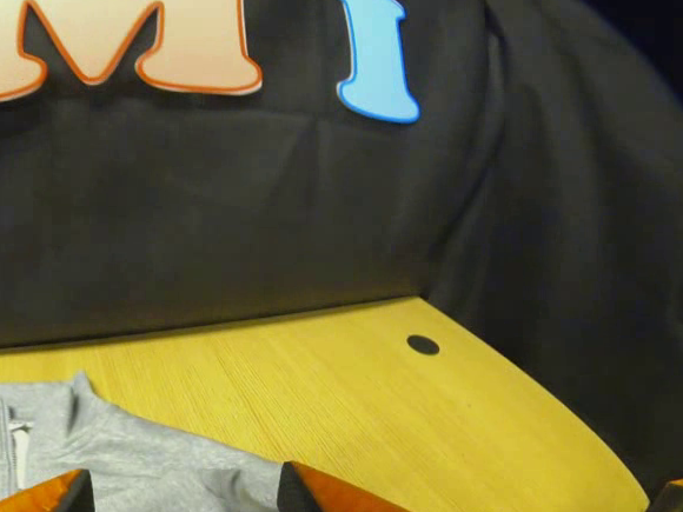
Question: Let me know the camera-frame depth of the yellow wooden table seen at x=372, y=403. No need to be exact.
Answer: As far as I can tell, the yellow wooden table seen at x=372, y=403 is 39 centimeters from the camera.

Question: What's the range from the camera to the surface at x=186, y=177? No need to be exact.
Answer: The surface at x=186, y=177 lies at roughly 35 centimeters from the camera.

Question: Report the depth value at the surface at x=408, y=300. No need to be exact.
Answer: The depth of the surface at x=408, y=300 is 69 centimeters.

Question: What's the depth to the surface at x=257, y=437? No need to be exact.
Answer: The distance from the camera to the surface at x=257, y=437 is 29 centimeters.

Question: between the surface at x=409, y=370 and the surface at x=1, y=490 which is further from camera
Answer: Measured from the camera, the farther of the surface at x=409, y=370 and the surface at x=1, y=490 is the surface at x=409, y=370.

